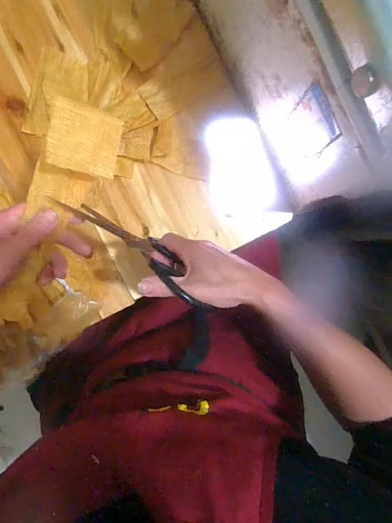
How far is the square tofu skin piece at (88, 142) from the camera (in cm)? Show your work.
Edges: (48, 129), (119, 148)
Actual span: about 7.2 cm
Apparent span = sqrt((119 - 48)^2 + (148 - 129)^2) = 73 px
Focal length: about 320 px
Distance from the camera = focal length * actual span / apparent span = 320 * 7.2 / 73 = 31.6 cm
